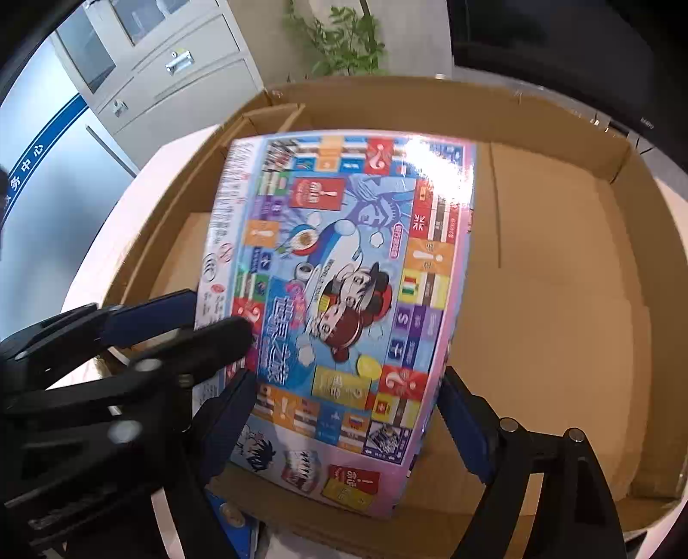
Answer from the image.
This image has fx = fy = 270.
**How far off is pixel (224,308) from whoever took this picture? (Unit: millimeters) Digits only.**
116

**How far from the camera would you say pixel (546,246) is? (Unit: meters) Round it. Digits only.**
0.15

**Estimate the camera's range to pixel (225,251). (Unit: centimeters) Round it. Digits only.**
12

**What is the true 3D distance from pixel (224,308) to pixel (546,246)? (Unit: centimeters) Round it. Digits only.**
21

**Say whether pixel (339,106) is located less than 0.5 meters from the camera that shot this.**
Yep.

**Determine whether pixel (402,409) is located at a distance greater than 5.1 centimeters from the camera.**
Yep.

